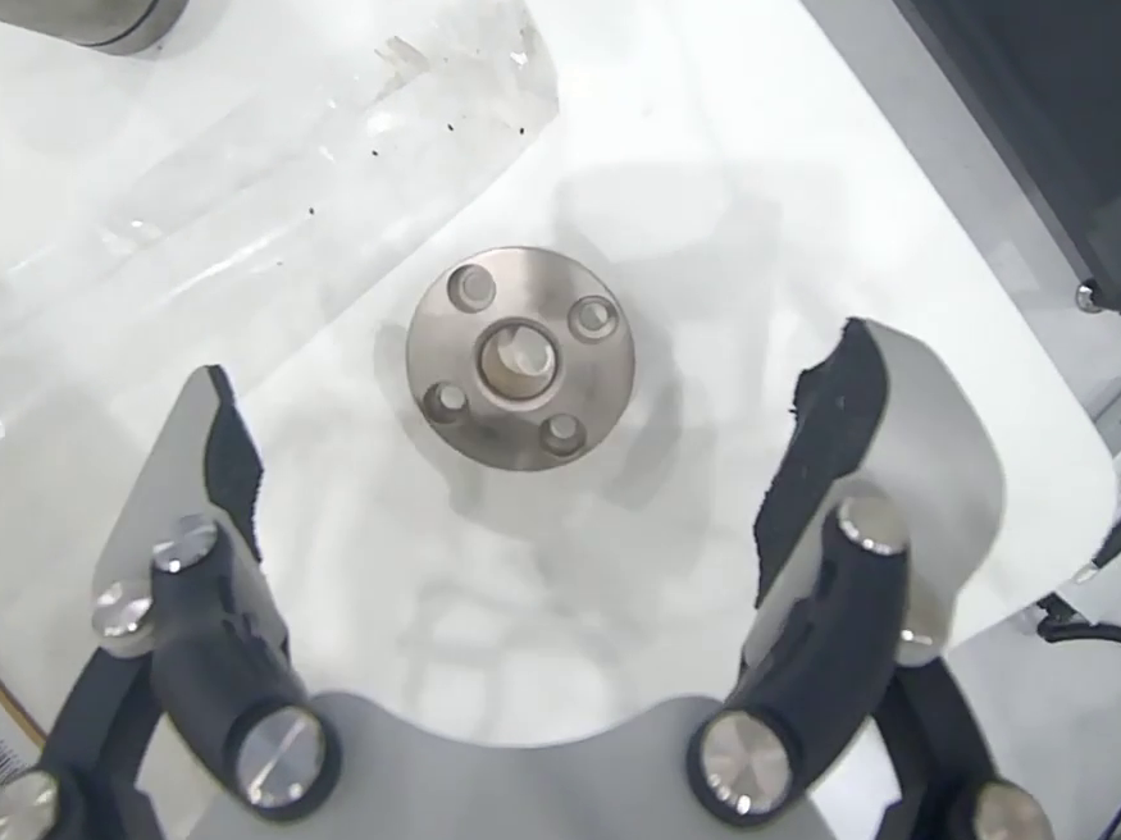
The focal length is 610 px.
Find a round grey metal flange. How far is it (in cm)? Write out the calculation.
Location: (515, 347)
Endpoints: (406, 359), (633, 359)
Apparent size = 633 - 406 = 227 px
Physical size: about 5.5 cm
Distance from the camera = focal length * physical size / apparent size = 610 * 5.5 / 227 = 14.8 cm
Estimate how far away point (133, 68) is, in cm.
17.3
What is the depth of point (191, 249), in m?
0.18
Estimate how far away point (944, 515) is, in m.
0.07
